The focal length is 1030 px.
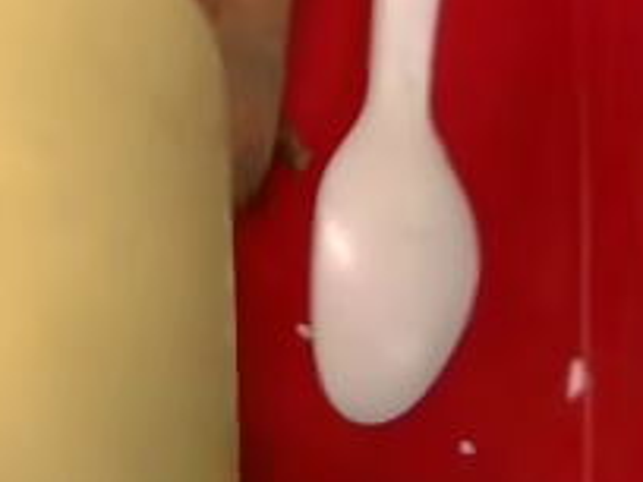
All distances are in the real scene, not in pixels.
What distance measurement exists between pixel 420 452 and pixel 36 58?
0.11 metres

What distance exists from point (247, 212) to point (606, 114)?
0.09 m

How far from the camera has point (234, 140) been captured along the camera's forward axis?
6.15 inches

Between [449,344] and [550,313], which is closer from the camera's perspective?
[449,344]

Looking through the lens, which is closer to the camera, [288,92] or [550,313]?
[288,92]

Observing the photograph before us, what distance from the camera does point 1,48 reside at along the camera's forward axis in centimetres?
9.1

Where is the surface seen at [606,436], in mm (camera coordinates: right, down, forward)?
(54, 38, 199)

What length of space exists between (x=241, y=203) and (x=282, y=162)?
1.7 centimetres

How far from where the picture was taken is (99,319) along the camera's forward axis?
3.25 inches

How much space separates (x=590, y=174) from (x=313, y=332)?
3.00 inches

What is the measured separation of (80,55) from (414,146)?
0.312ft

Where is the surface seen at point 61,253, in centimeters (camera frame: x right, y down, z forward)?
(-2.1, 0.1, 8.3)

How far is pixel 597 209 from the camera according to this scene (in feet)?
0.69

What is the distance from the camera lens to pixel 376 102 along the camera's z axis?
18.4 centimetres

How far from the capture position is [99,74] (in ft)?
0.32

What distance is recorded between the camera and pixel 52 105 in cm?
9.1

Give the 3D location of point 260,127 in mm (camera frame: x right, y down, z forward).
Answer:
(-10, -17, 159)

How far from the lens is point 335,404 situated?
17.1 centimetres

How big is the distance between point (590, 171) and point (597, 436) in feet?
0.17

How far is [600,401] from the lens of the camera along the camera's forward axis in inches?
7.93
